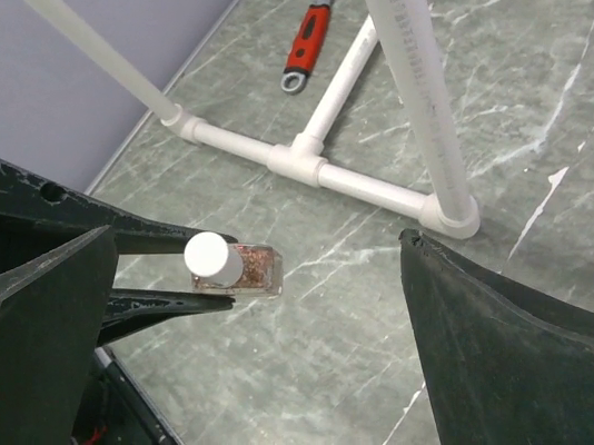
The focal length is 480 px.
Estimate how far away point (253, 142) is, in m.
0.58
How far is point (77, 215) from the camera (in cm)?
18.4
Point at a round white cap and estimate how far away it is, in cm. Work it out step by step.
Position in the image: (213, 258)
Edge pixels: (204, 279), (224, 239)
Apparent size = √((224 − 204)² + (279 − 239)²) = 45 px
Physical size ≈ 1.6 cm
Depth = focal length × physical size ÷ apparent size = 480 × 1.6 ÷ 45 = 17.1 cm
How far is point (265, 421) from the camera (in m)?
0.46
